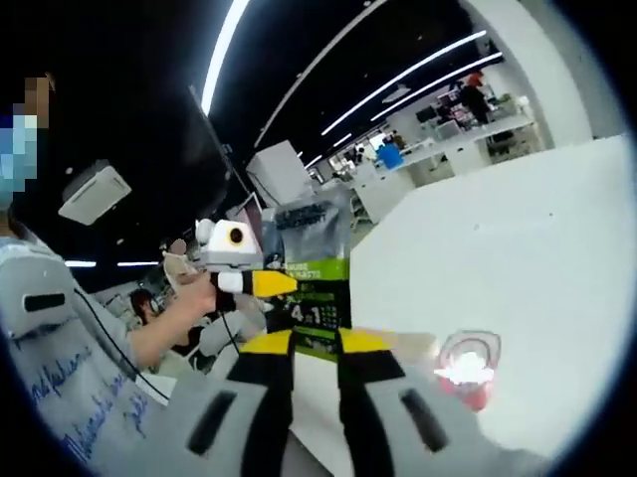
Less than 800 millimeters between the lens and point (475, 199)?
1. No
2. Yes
2
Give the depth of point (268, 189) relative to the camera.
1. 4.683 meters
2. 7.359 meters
1
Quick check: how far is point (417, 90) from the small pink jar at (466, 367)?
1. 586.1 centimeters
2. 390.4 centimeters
1
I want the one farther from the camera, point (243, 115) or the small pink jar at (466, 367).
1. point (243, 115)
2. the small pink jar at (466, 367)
1
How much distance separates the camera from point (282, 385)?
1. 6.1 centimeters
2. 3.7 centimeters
1
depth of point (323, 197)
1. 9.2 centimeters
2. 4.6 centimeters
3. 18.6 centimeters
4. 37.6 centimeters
3
